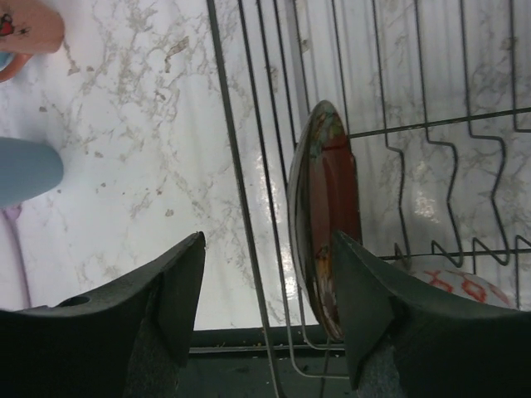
Question: Taking x to grow rightward, would the offset dx = x_centre - x_object for the light-blue cup near <31, 170> be negative or positive?
Answer: Positive

Question: Would pulling the dish rack near <460, 128> to the left bring it closer to the centre of the photo?
Answer: Yes

Question: Suppose the gripper picks items starting from the bottom of the frame and working up. Which of the light-blue cup near <31, 170> or the salmon-pink mug near <31, 28> does it pick first?
Answer: The light-blue cup

Question: Scanning the photo from top to bottom, do you reach the salmon-pink mug near <31, 28> before the light-blue cup near <31, 170>?
Answer: Yes

